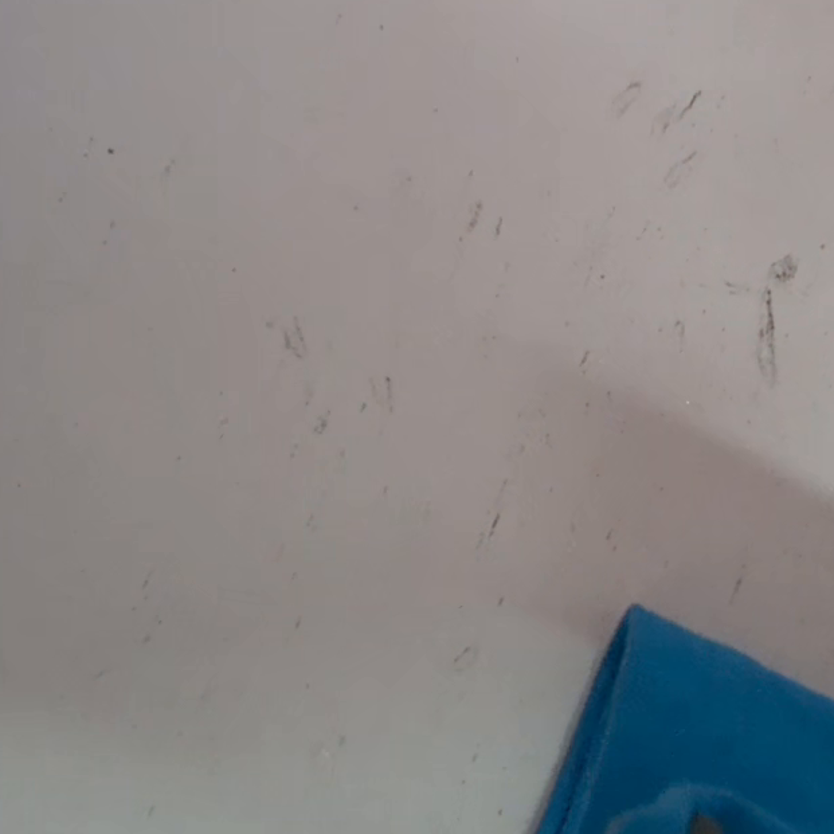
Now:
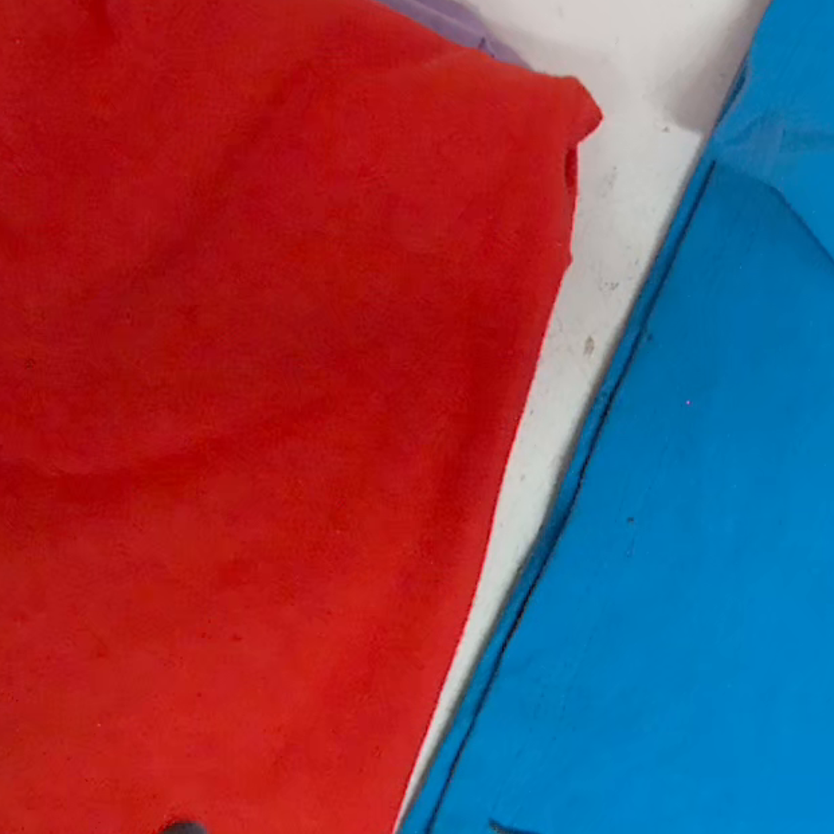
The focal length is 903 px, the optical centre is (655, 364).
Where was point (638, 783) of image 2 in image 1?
out of view
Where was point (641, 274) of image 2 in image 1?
out of view
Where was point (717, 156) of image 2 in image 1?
out of view
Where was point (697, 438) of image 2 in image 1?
out of view
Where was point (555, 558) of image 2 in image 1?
out of view
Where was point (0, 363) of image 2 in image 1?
out of view
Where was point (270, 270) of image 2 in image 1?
out of view
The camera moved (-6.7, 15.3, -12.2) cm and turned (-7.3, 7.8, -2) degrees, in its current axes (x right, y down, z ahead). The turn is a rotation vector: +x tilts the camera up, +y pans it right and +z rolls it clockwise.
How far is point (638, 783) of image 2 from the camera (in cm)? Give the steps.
Same point in image 1: out of view, so can't triangulate
Depth ≈ 23.6 cm
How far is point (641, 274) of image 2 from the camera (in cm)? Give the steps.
Same point in image 1: out of view, so can't triangulate
Depth ≈ 25.4 cm
